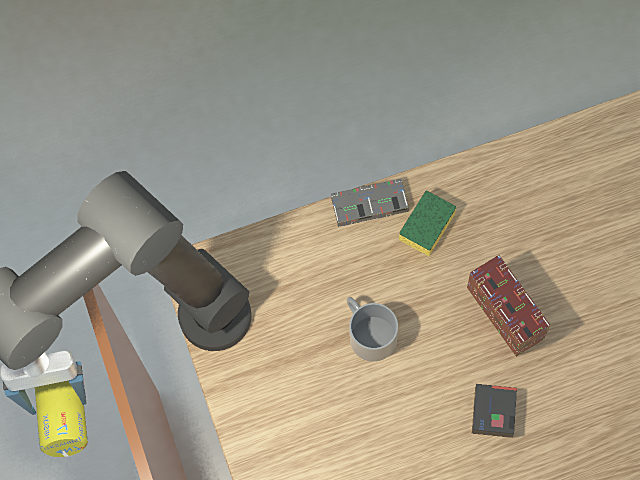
> What would the jar measure tip to tip? [feet]
about 0.4 ft
> Tell me how wide the mug is. [feet]
about 0.3 ft
> Does the jar measure wider than 0.4 ft across? Answer yes or no.
no
> check: width of the box at x=494, y=410 < 0.5 ft? Answer yes or no.
yes
